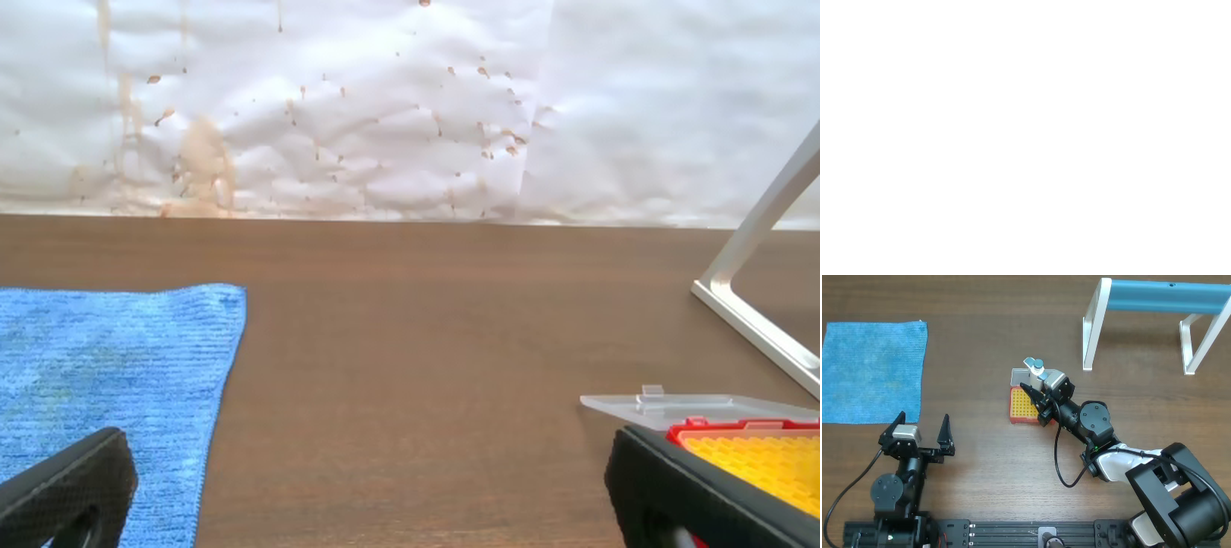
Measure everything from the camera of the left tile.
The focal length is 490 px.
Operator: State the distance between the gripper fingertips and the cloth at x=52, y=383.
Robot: approx. 335 mm
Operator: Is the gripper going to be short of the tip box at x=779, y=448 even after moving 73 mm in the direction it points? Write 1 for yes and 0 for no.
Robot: 1
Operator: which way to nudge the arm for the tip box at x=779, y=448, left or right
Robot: right
